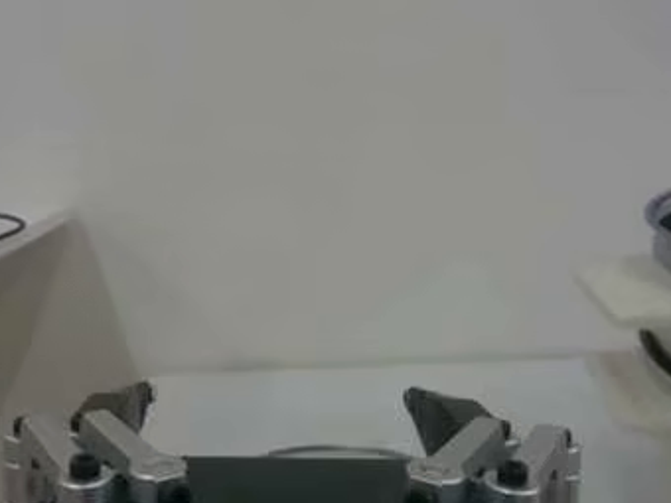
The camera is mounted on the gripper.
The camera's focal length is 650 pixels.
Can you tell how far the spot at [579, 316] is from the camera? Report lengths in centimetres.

About 70.3 centimetres from the camera.

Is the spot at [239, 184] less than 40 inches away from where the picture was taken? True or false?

true

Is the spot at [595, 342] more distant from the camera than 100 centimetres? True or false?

false

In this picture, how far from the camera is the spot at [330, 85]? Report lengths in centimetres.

Roughly 67.0 centimetres.

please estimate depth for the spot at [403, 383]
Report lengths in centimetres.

67.7 centimetres from the camera.

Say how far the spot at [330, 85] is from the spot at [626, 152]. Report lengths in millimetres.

Looks like 297 millimetres.

